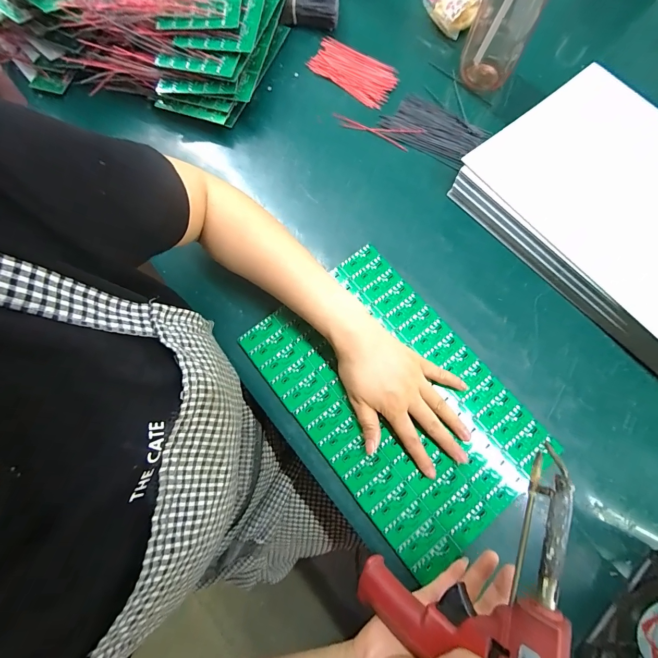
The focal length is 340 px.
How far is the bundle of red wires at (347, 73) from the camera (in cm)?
47.6
